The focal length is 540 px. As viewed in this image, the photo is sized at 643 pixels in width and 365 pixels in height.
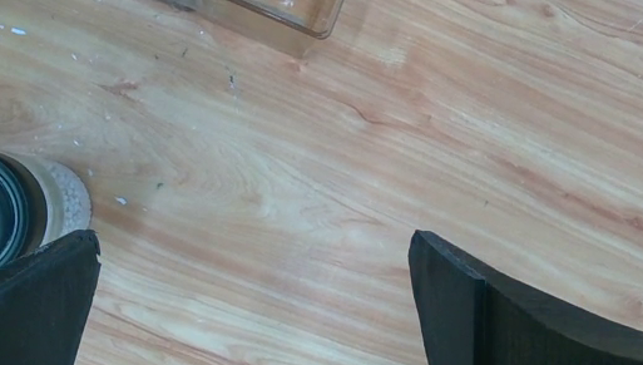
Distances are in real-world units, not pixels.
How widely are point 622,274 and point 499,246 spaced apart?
0.092 metres

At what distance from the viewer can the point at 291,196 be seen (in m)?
0.352

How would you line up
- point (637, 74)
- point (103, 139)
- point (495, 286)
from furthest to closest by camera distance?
point (637, 74), point (103, 139), point (495, 286)

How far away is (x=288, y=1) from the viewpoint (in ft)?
1.157

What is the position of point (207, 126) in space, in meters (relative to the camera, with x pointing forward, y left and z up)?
(0.343, 0.074, 0.036)

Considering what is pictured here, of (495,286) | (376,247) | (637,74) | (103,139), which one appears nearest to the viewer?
(495,286)

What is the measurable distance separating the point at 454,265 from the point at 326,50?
263mm

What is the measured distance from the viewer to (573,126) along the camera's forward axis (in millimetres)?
388

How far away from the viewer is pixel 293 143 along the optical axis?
353 mm

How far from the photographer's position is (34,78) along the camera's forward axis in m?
0.324

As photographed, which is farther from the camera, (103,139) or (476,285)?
(103,139)

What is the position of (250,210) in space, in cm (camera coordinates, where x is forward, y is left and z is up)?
(34.7, 4.7, -1.8)

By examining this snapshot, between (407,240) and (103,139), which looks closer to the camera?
(103,139)

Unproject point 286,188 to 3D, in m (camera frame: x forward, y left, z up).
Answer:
(0.351, 0.023, -0.004)

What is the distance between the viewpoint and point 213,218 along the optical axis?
13.48 inches

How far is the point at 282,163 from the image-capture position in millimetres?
351

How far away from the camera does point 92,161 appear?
0.329 m

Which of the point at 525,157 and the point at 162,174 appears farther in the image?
the point at 525,157

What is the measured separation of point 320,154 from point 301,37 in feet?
0.275

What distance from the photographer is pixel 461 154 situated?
14.68 inches

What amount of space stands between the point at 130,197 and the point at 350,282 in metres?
0.152

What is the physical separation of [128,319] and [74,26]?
189mm

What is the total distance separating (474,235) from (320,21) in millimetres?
176
